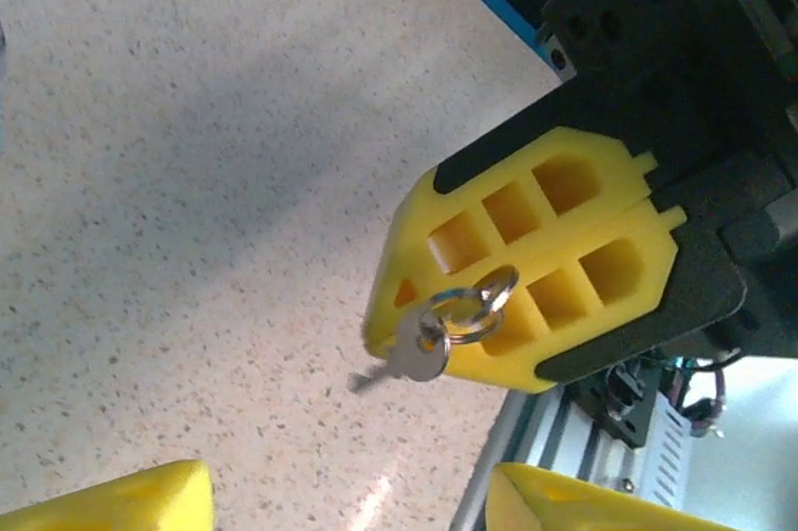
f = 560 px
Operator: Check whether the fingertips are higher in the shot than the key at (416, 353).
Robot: no
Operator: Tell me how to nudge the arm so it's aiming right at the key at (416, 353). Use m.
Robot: right: 0.013 / up: 0.012
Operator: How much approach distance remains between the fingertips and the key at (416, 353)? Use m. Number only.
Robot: 0.024
